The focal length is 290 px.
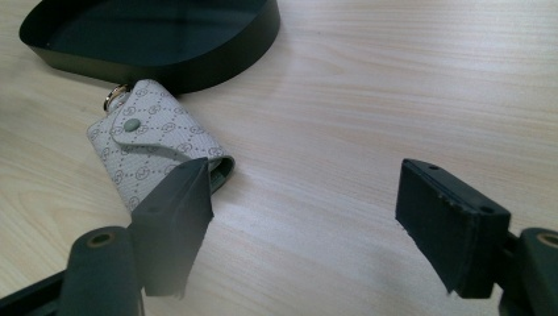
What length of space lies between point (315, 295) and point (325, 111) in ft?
0.370

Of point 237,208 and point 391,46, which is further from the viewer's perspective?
point 391,46

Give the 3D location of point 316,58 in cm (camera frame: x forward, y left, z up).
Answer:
(22.1, -2.9, 7.7)

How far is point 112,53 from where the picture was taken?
0.945 ft

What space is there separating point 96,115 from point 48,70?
12.1 cm

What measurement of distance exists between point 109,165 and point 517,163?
231mm

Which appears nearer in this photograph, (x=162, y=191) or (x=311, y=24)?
(x=162, y=191)

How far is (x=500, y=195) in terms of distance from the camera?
0.459 feet

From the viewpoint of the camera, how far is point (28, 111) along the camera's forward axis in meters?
0.265

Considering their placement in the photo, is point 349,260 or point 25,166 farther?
point 25,166

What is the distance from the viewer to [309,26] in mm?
244

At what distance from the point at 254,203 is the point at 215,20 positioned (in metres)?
0.200

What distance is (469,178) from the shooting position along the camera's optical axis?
14.8cm

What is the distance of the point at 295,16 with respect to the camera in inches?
10.14

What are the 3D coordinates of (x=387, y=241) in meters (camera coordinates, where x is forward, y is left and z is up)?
(0.139, -0.053, -0.041)

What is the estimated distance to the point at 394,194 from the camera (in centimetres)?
15.1

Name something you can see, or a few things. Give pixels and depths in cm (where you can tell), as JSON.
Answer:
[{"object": "metal ring", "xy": [116, 98]}, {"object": "pale patterned key pouch", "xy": [148, 141], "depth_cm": 17.1}]

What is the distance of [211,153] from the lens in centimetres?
16.1
